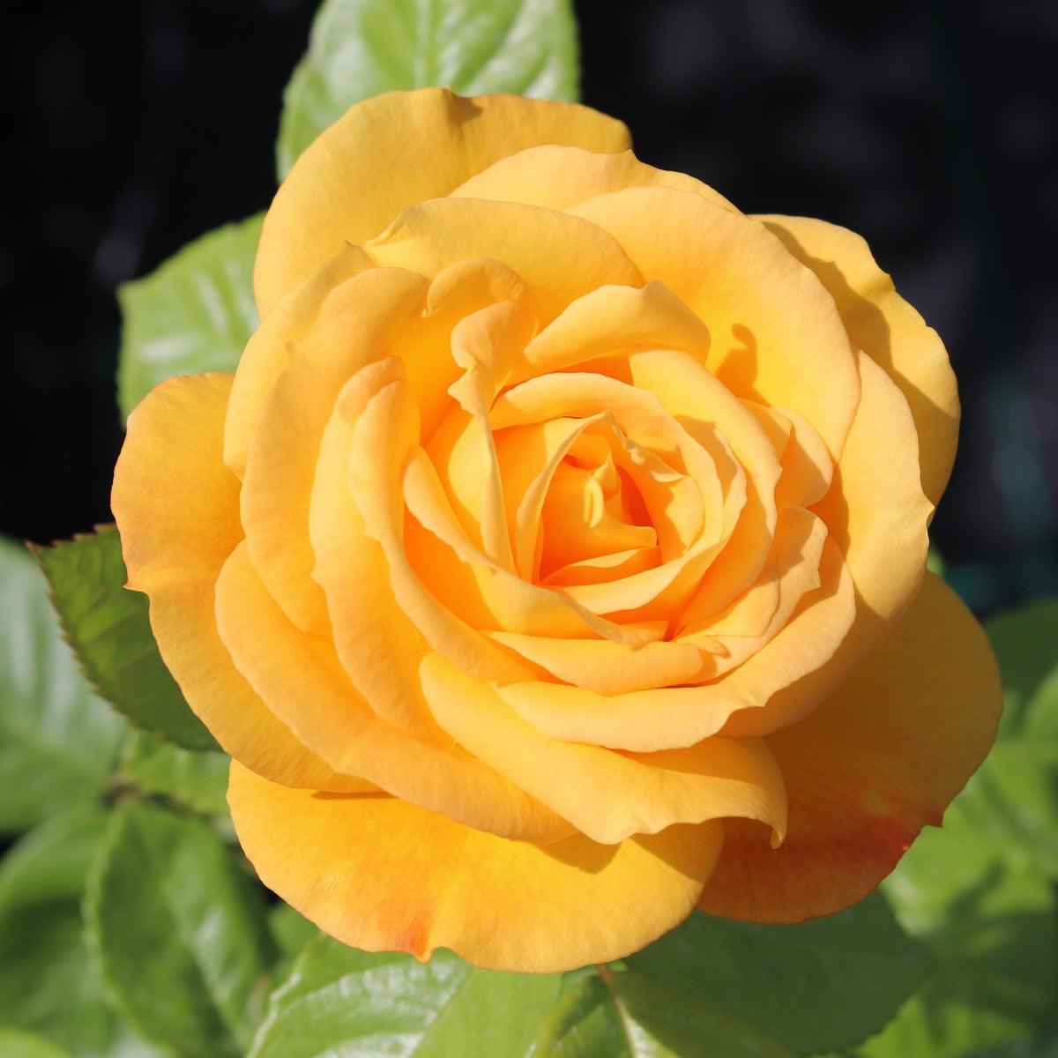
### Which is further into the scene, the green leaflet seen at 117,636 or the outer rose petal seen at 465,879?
the green leaflet

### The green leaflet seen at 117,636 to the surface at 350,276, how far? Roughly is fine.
approx. 6 centimeters

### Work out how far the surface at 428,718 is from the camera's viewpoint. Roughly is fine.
approx. 19 centimeters

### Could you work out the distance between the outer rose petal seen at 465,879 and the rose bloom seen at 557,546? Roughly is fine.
approx. 4 centimeters

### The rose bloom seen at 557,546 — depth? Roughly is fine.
approx. 20 centimeters

